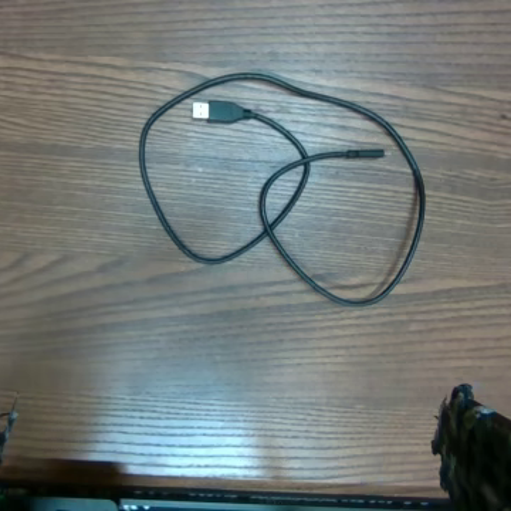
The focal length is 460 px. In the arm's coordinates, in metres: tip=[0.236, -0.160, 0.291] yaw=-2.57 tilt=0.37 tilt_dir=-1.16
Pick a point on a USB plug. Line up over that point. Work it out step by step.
USB plug: at (226, 112)
Going straight down, the gripper lands at: (202, 265)
Offset right in the image ≈ 0.018 m
Offset up in the image ≈ 0.125 m
Image right, in the arm's axes = (cos(yaw), sin(yaw)) = (cos(-2.57), sin(-2.57)) = (-0.841, -0.541)
Image up, in the arm's axes = (-sin(yaw), cos(yaw)) = (0.541, -0.841)
Move = offset right · image right + offset up · image up = 0.018 · (-0.841, -0.541) + 0.125 · (0.541, -0.841) = (0.052, -0.115) m
New position = tip + move = (0.236, -0.160) + (0.052, -0.115) = (0.288, -0.275) m
Distance to move = √(0.052² + (-0.115)²) = 0.126 m
Lined up before moving (within 0.02 m)? 0.126 ≥ 0.02, so no
